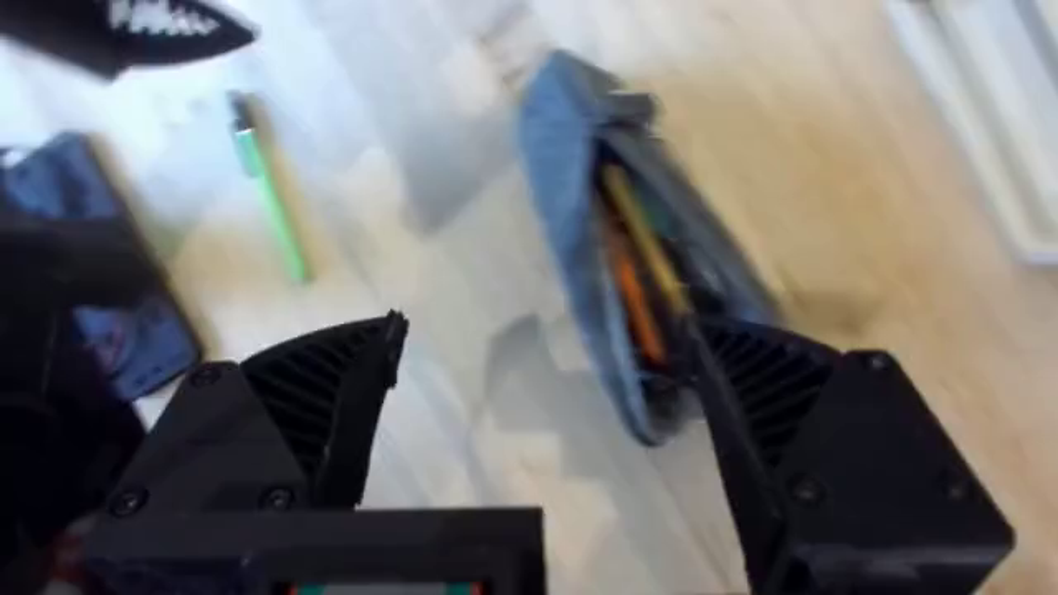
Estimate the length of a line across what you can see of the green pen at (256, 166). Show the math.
True size ~ 14.8 cm
Edges: (231, 93), (297, 281)
Size in the image = sqrt((297 - 231)**2 + (281 - 93)**2) = 199 px
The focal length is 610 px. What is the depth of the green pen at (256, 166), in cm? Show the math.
Distance from the camera = focal length * true size / size in the image = 610 * 14.8 / 199 = 45.4 cm
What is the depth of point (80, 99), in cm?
46.4
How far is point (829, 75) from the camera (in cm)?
38.9
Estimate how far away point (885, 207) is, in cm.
38.2
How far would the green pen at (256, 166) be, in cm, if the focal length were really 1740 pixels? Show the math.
Distance from the camera = focal length * true size / size in the image = 1740 * 14.8 / 199 = 129.4 cm
